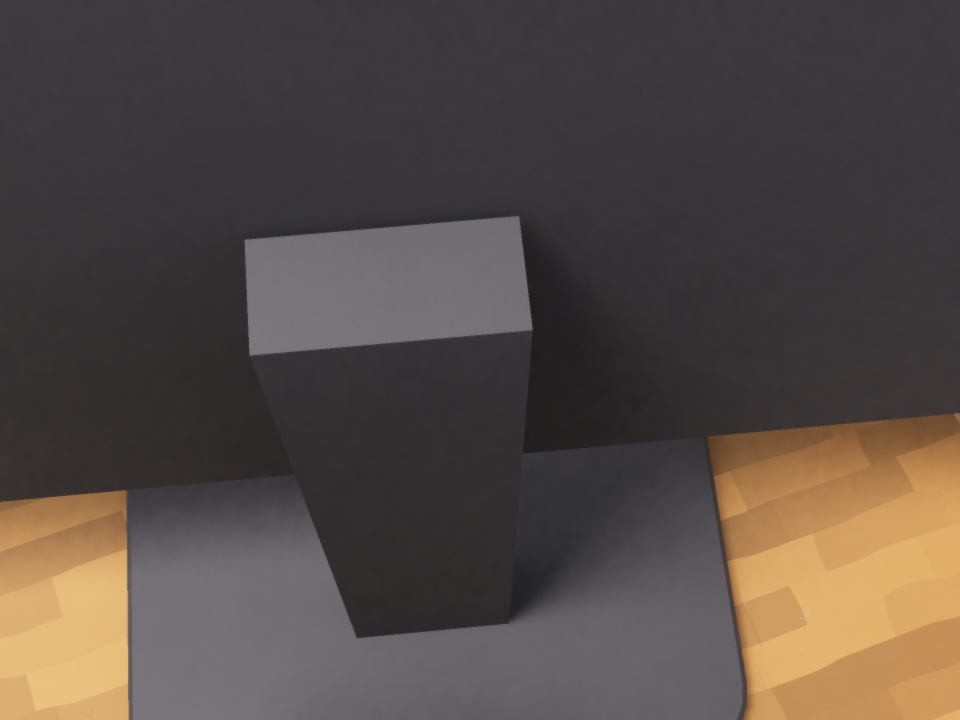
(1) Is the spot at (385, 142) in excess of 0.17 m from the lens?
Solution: Yes
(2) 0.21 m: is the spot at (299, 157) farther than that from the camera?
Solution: Yes
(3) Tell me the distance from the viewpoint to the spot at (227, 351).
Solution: 0.355 m
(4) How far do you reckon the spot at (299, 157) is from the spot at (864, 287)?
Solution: 0.150 m
